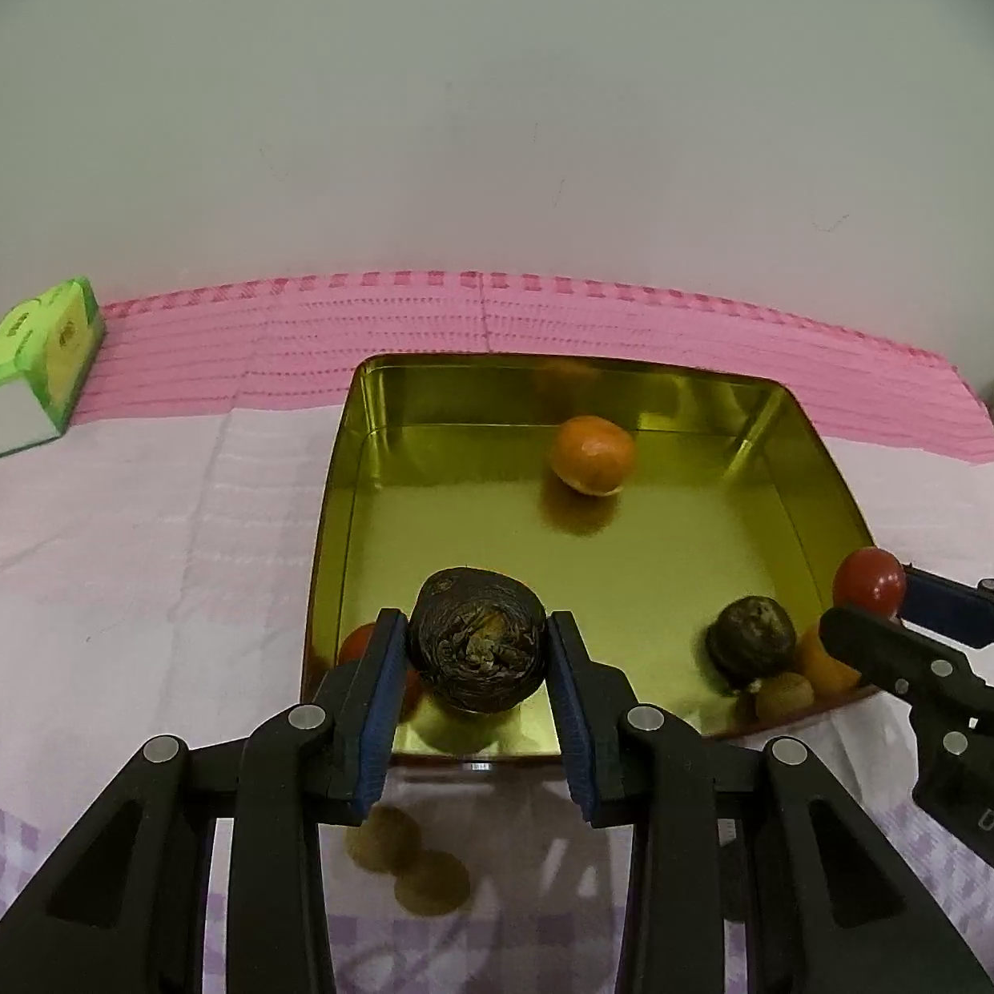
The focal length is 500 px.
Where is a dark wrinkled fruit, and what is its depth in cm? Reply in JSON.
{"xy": [477, 623], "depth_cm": 10.8}
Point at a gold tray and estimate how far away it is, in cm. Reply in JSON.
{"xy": [735, 504], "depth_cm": 24.4}
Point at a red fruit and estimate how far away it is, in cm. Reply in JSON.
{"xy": [869, 580], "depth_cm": 11.5}
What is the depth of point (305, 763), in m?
0.069
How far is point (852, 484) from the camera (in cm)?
26.0
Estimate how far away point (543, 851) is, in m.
0.143
